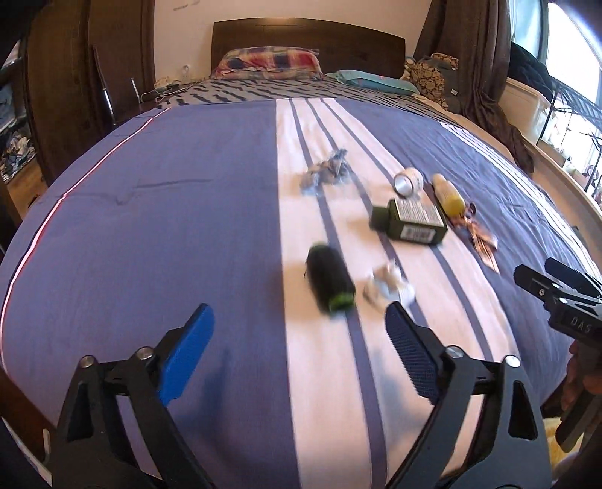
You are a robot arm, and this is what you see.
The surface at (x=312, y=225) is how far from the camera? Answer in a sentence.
The distance between the lens and the surface at (x=312, y=225) is 22.4 cm.
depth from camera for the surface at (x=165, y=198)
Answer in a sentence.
The depth of the surface at (x=165, y=198) is 24.3 cm.
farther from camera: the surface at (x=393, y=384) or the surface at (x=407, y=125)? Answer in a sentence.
Comparing how far the surface at (x=393, y=384) and the surface at (x=407, y=125) are from the camera, the farther is the surface at (x=407, y=125).
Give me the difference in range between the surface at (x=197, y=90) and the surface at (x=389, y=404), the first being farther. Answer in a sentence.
From the camera, the surface at (x=197, y=90) is more distant than the surface at (x=389, y=404) by 78.5 cm.
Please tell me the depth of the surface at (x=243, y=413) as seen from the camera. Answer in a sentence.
Looking through the camera, the surface at (x=243, y=413) is about 10.6 cm away.
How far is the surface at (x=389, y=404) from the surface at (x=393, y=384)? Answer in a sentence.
From the surface at (x=389, y=404) to the surface at (x=393, y=384) it is 1.3 cm.
